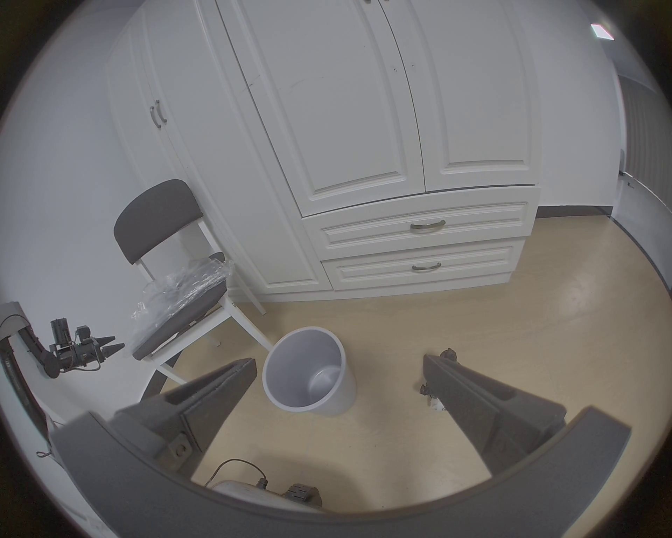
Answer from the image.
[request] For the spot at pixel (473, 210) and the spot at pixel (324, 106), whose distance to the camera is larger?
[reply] In this photo, of the spot at pixel (473, 210) and the spot at pixel (324, 106), the more distant one is the spot at pixel (473, 210).
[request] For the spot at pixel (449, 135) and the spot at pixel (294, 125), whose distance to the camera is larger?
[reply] In this photo, of the spot at pixel (449, 135) and the spot at pixel (294, 125), the more distant one is the spot at pixel (294, 125).
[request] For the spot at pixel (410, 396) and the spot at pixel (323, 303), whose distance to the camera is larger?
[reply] In this photo, of the spot at pixel (410, 396) and the spot at pixel (323, 303), the more distant one is the spot at pixel (323, 303).
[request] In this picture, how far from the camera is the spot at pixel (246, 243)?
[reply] The distance between the lens and the spot at pixel (246, 243) is 72.1 centimetres.
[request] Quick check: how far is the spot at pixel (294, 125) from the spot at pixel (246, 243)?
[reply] In the real scene, the spot at pixel (294, 125) and the spot at pixel (246, 243) are separated by 49.9 centimetres, point to point.
